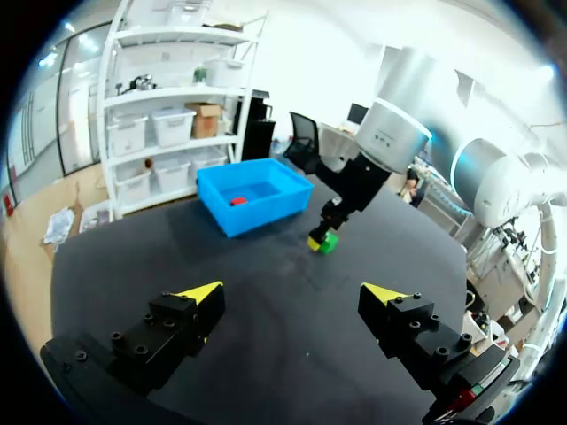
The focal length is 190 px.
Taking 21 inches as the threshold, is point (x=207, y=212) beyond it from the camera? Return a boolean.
false
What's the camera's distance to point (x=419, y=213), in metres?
0.691 metres
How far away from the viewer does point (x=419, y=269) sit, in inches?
15.5 inches
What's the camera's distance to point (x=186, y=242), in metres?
0.301 metres
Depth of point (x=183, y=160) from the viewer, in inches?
51.5 inches
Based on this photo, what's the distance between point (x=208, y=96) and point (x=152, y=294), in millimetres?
1793 millimetres
